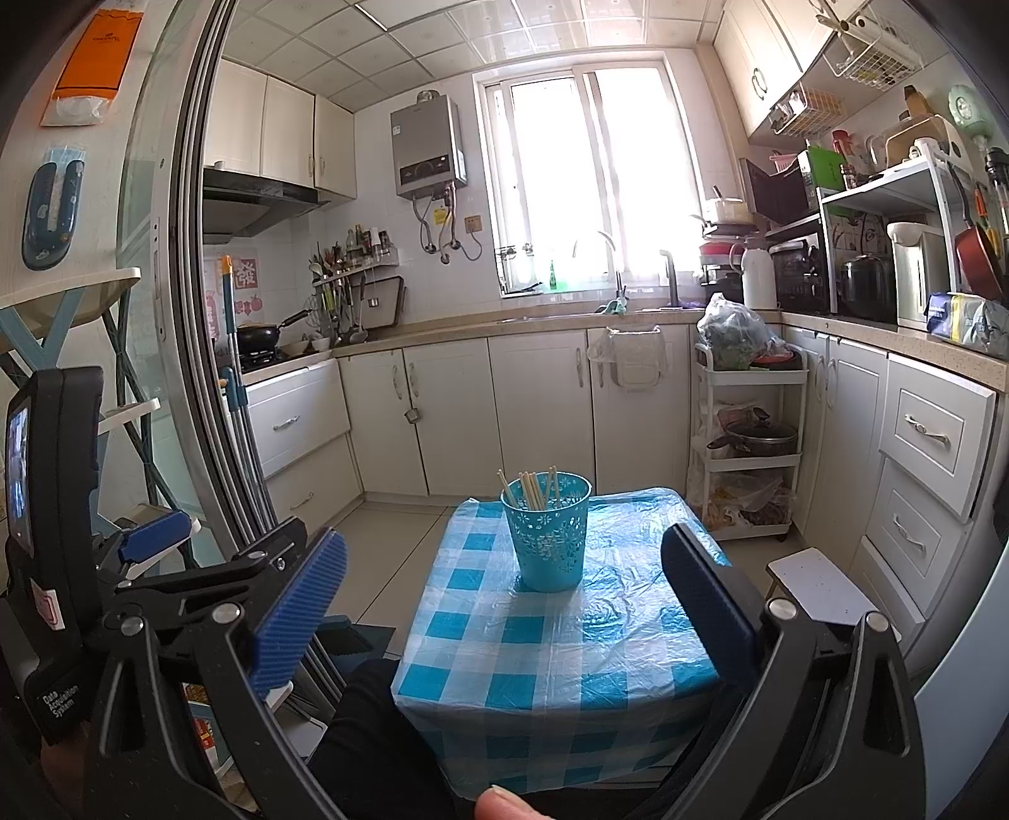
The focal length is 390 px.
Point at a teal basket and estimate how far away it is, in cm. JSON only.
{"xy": [548, 539], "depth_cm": 52.2}
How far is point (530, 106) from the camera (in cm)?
160.0
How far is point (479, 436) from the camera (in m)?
1.552
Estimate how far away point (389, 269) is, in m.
1.951
